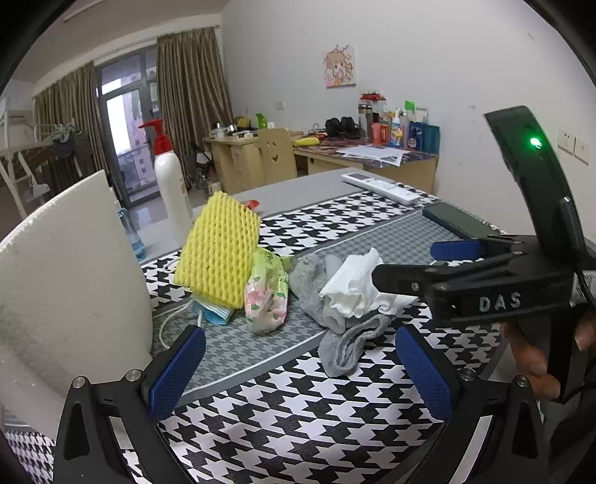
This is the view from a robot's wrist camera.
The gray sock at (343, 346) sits sixteen centimetres from the camera.
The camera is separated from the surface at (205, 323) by twenty centimetres.
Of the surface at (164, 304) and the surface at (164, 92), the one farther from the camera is the surface at (164, 92).
